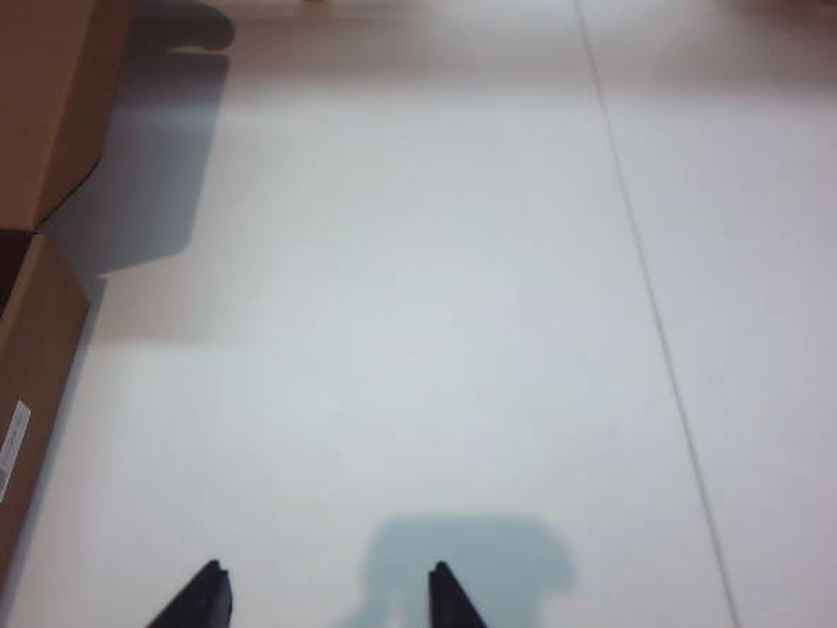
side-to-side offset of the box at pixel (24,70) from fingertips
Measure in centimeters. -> Left 19.3 cm
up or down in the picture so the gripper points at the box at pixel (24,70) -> Up
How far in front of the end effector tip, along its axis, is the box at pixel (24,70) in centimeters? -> 30.1 cm
